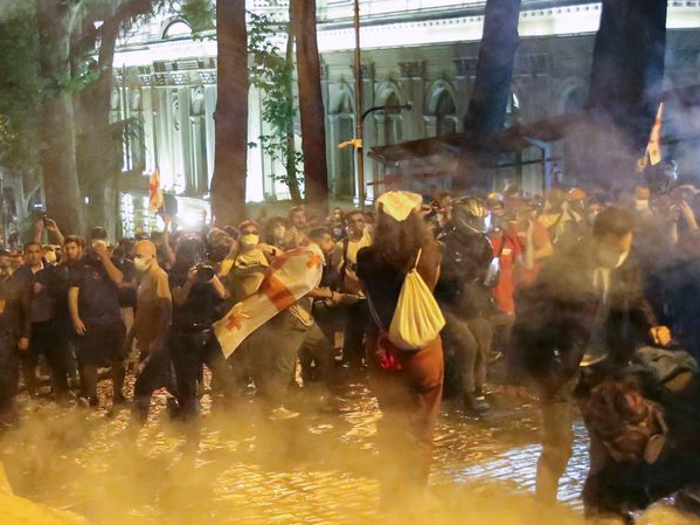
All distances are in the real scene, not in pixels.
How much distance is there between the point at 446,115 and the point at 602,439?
103 ft

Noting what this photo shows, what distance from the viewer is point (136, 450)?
34.1ft

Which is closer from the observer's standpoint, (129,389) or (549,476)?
(549,476)

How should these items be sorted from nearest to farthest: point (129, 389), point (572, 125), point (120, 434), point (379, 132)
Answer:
point (120, 434) → point (129, 389) → point (572, 125) → point (379, 132)

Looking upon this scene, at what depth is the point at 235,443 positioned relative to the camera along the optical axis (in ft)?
35.2

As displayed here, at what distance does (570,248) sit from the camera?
743 centimetres

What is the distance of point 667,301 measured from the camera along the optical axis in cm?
1274

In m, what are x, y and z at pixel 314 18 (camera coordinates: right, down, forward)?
(-0.60, -4.11, 22.79)

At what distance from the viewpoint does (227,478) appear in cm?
931

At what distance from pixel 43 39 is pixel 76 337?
576 inches

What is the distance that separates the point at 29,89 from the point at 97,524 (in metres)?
19.0

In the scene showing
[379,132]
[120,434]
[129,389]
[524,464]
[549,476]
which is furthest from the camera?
[379,132]

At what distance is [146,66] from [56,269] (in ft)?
131

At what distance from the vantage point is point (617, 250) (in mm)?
6927

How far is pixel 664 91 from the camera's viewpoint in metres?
18.1

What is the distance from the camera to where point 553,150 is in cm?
2863

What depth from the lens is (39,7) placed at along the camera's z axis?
2542 cm

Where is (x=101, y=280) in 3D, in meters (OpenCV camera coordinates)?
(-2.32, 0.16, 12.36)

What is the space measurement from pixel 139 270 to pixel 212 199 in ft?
32.9

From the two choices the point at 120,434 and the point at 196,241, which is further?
the point at 196,241

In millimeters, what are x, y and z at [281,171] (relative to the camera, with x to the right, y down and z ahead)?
(-2378, -3106, 45891)

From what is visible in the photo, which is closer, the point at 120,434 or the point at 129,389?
the point at 120,434

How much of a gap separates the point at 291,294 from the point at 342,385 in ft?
15.4
